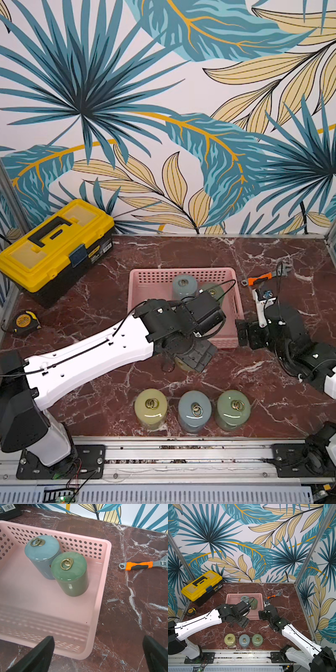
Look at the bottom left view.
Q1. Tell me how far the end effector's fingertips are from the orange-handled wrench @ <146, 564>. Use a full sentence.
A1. From the fingertips, the distance to the orange-handled wrench @ <146, 564> comes to 300 mm.

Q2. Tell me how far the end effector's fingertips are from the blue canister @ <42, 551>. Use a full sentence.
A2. From the fingertips, the distance to the blue canister @ <42, 551> comes to 218 mm.

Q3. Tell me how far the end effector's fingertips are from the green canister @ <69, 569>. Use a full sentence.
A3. From the fingertips, the distance to the green canister @ <69, 569> comes to 146 mm.

